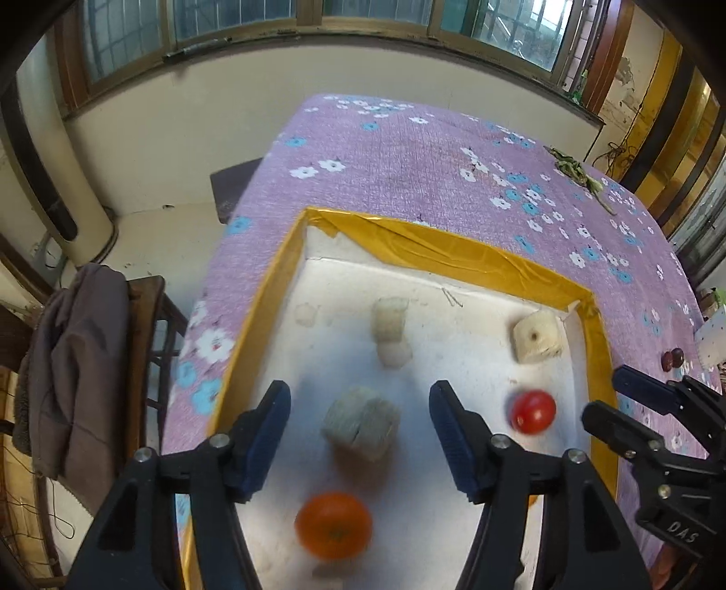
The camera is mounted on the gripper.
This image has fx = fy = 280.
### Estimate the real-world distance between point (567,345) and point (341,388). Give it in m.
0.186

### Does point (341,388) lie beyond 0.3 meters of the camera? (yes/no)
No

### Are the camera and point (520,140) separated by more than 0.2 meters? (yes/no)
Yes

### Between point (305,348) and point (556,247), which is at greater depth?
point (556,247)

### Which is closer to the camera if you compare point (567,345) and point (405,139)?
point (567,345)

